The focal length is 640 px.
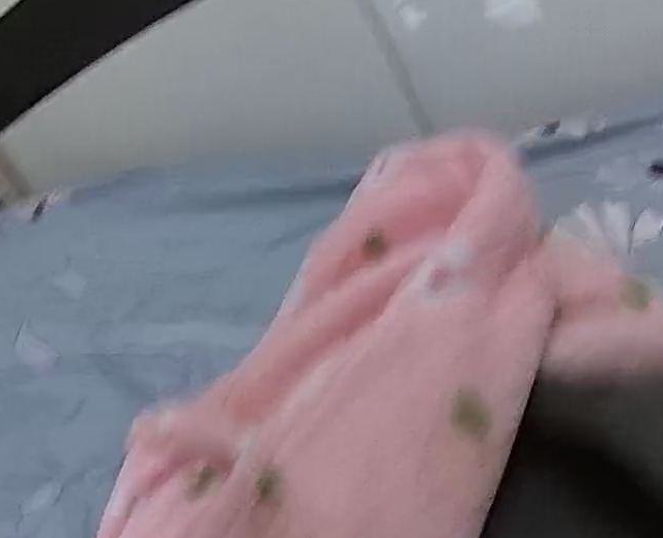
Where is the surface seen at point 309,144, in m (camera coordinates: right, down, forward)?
(-0.045, -0.280, 1.404)

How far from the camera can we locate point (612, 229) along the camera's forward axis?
0.75m

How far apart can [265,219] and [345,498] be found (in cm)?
73.8

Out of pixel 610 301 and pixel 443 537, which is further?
pixel 610 301

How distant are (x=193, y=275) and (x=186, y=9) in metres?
0.73

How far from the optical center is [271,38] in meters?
1.31

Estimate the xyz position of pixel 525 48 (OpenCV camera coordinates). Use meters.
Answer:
(0.395, -0.475, 1.226)

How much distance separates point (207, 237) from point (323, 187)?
0.633ft

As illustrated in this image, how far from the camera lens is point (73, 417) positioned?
2.477 feet

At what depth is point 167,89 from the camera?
1390mm

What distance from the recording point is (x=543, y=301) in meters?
0.32

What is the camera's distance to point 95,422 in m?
0.74

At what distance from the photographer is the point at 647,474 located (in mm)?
218

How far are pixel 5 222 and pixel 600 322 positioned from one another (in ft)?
3.77

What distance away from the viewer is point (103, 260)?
3.119 ft

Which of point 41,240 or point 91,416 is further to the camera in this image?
point 41,240

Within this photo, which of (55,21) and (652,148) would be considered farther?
(55,21)

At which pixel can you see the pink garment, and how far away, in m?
[346, 480], 0.275 m
